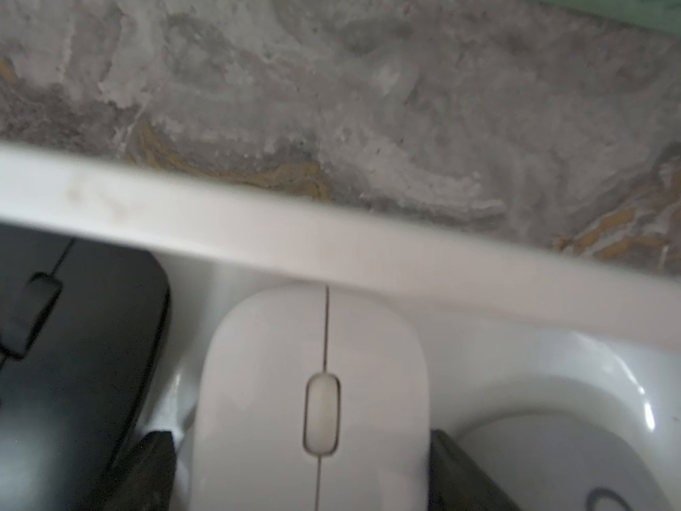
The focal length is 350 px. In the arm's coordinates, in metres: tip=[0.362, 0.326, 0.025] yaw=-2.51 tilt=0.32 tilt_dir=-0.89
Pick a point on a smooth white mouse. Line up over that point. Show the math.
Smooth white mouse: pixel (310, 482)
Where the gripper would land: (318, 451)
Error right in the picture ≈ -0.002 m
Error up in the picture ≈ 0.008 m (measured parallel to the ground, though from here the point appears below the landing spot)
Picture right, in the arm's axes = (cos(yaw), sin(yaw)) = (cos(-2.51), sin(-2.51)) = (-0.807, -0.590)
Picture up, in the arm's axes = (-sin(yaw), cos(yaw)) = (0.590, -0.807)
Move = error right × picture right + error up × picture up = -0.002 × (-0.807, -0.590) + 0.008 × (0.590, -0.807) = (0.006, -0.005) m
Goal = tip + move = (0.362, 0.326) + (0.006, -0.005) = (0.368, 0.321) m
Distance to move = √(0.006² + (-0.005)²) = 0.008 m
Lined up to begin with (within 0.02 m)? 0.008 < 0.02, so yes
